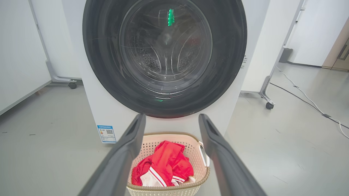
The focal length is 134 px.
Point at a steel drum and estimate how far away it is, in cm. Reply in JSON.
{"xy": [165, 52], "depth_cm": 48.0}
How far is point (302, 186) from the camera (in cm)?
55.4
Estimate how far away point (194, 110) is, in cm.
52.0
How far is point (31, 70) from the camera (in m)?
0.807
